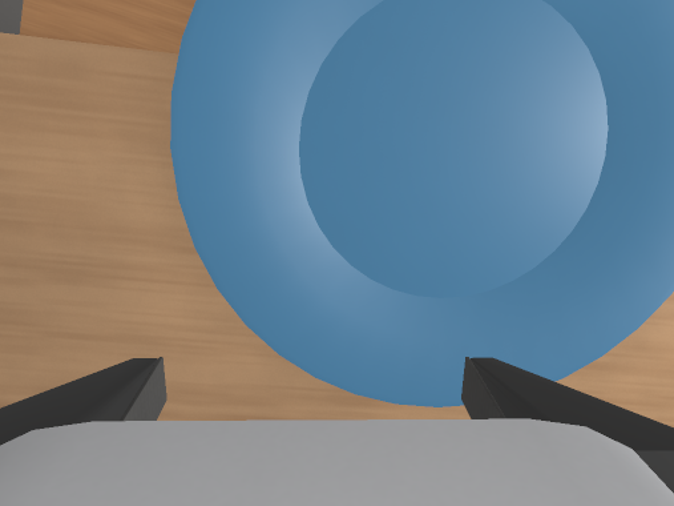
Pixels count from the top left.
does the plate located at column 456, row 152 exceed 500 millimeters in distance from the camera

No.

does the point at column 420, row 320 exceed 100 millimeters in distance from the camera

Yes.

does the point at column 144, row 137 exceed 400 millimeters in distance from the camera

No.

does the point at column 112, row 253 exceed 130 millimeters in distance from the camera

Yes.

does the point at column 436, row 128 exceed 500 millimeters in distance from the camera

No.

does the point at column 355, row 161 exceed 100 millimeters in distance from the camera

Yes.

